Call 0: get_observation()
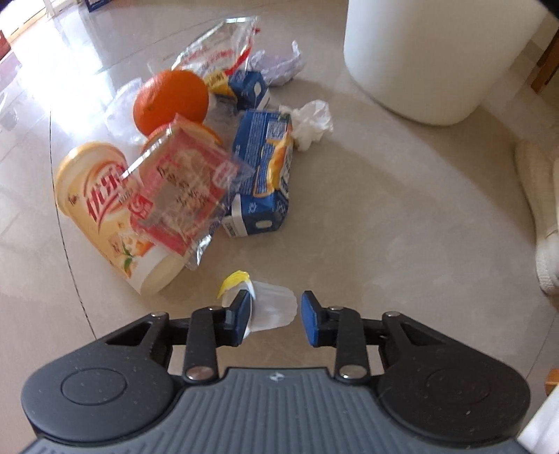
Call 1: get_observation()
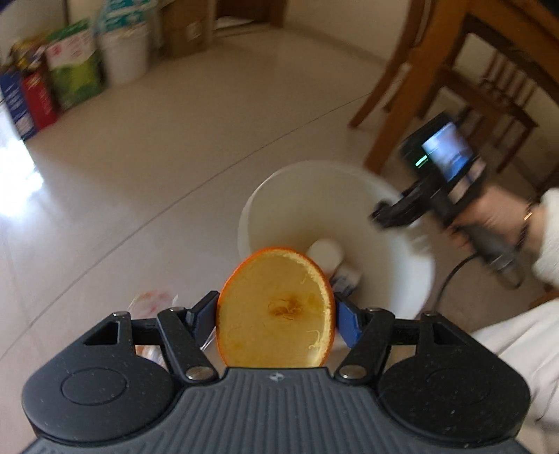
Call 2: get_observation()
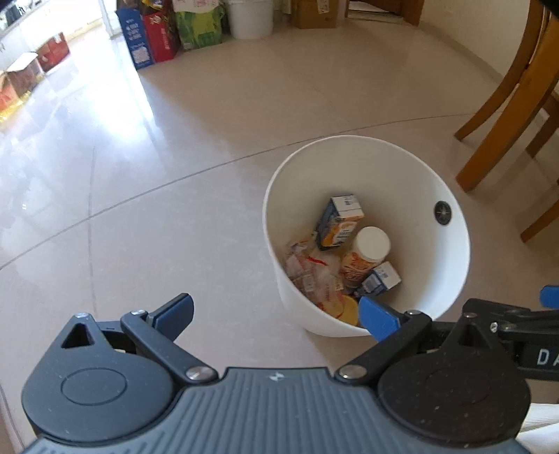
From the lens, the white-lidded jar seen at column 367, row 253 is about 35.3 cm away.
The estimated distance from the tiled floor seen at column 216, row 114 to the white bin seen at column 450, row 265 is 71.0 cm.
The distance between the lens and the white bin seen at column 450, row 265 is 24.9 cm.
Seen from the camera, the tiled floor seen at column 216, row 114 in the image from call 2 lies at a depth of 69.9 cm.
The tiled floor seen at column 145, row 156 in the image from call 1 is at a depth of 65.2 cm.
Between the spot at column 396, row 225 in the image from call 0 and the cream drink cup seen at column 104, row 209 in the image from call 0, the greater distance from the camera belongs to the spot at column 396, row 225 in the image from call 0.
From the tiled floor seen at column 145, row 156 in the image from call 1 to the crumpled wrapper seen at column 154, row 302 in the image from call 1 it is 43.3 cm.
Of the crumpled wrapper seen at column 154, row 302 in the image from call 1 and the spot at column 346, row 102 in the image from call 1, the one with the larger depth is the spot at column 346, row 102 in the image from call 1.
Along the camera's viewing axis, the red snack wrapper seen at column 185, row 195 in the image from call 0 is 17.1 cm out.
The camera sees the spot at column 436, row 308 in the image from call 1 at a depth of 52.5 cm.
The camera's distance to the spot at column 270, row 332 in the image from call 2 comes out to 43.6 cm.
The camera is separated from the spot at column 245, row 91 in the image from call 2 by 75.4 cm.
